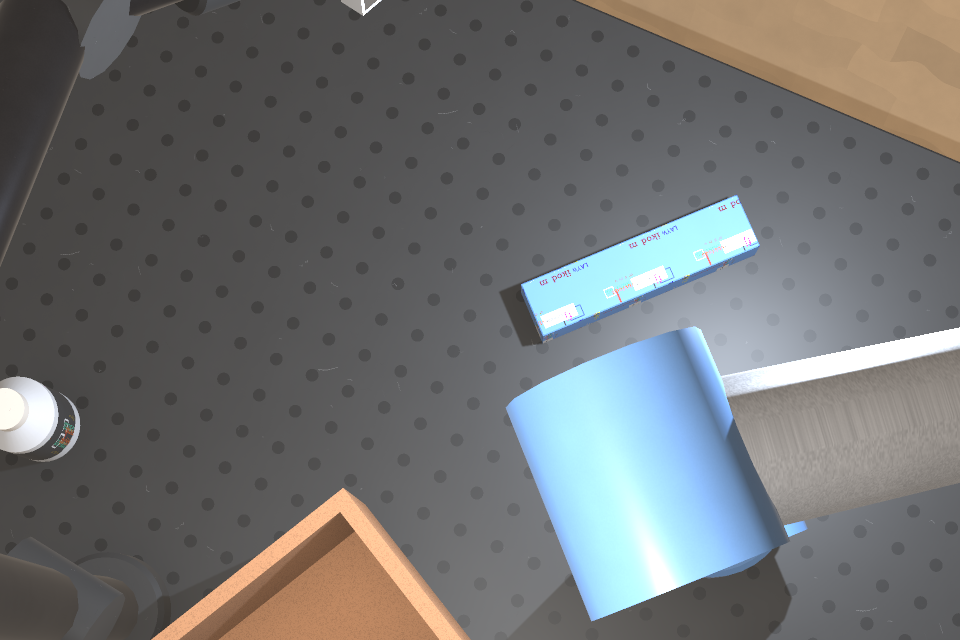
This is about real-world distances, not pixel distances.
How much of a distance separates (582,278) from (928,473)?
0.580m

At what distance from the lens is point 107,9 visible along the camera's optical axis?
101.3 centimetres

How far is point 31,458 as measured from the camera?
1422 mm

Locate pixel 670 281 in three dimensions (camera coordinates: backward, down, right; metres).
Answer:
(-1.421, -0.029, 0.144)

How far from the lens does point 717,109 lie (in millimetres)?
1481

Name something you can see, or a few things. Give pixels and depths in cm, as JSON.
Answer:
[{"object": "bottle", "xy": [36, 420], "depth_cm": 136.3}]

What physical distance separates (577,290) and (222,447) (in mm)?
299

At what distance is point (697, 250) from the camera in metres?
1.425

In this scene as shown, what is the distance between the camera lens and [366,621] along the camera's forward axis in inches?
55.94

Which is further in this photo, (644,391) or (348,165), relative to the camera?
(348,165)

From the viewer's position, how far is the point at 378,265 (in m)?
1.469

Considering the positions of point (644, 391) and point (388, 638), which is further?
point (388, 638)

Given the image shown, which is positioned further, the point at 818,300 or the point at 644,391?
the point at 818,300

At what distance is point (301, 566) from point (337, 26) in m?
0.433

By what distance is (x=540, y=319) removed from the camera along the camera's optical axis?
1419 mm

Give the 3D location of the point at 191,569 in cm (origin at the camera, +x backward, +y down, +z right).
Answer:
(-143.4, 19.1, -22.0)

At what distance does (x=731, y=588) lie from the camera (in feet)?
4.660

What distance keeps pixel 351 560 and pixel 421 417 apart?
122mm
